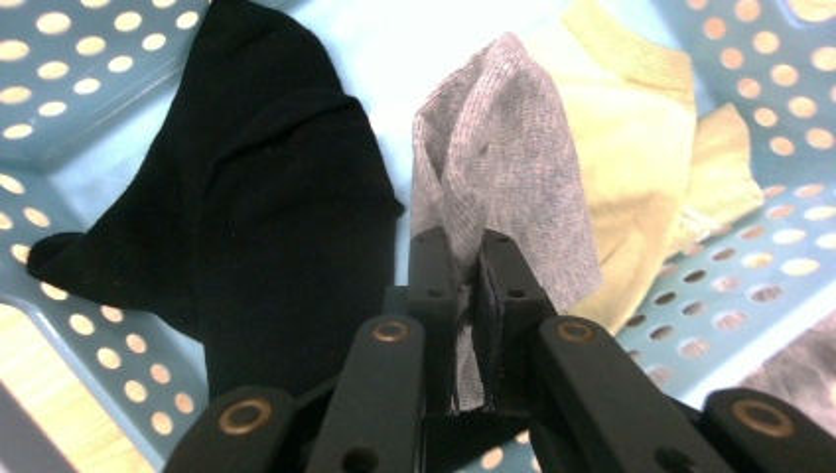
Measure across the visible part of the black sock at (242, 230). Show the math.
Real size ≈ 11.7 cm
Edge pixels: (173, 325), (343, 93)
Size in pixels = sqrt((343 - 173)^2 + (325 - 93)^2) = 288 px
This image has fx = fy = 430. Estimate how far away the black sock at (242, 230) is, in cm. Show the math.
Depth = focal length * real size / size in pixels = 430 * 11.7 / 288 = 17.5 cm
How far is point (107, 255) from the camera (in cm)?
15.1
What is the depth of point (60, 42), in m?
0.139
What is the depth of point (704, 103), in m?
0.200
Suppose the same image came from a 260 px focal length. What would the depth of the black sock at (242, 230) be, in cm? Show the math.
Depth = focal length * real size / size in pixels = 260 * 11.7 / 288 = 10.6 cm
